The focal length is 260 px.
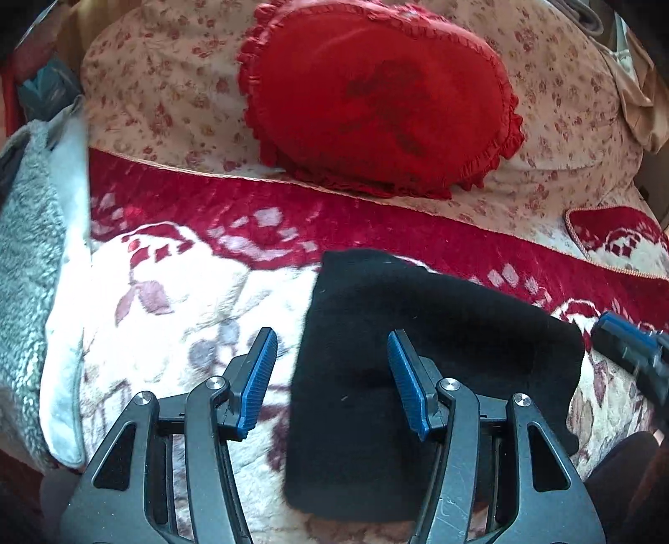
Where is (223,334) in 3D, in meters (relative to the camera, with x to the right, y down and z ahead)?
(-0.081, 0.045, 0.177)

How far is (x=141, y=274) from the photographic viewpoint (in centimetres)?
21.0

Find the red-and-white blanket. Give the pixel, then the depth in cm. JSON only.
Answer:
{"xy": [176, 301], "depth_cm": 19.3}

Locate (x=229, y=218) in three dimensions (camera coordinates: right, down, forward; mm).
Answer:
(-107, -59, 251)

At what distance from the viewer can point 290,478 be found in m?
0.111

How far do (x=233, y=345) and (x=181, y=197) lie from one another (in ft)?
0.725

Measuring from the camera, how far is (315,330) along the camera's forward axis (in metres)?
0.158

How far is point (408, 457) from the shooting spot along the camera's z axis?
0.351 ft

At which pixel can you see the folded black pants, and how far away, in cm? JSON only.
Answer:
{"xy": [474, 334], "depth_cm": 14.0}

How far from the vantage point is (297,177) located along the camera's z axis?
356 mm

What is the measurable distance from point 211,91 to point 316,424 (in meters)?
0.488

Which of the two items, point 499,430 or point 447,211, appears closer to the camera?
point 499,430

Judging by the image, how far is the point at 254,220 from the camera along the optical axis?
0.239m

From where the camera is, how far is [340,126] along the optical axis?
28.0 centimetres

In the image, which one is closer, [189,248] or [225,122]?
[189,248]

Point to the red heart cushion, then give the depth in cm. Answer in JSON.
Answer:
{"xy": [376, 96], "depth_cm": 24.9}

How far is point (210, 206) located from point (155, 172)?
0.429ft

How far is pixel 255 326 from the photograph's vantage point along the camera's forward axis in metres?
0.185

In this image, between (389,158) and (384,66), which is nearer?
(384,66)

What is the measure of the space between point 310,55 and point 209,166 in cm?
25.6
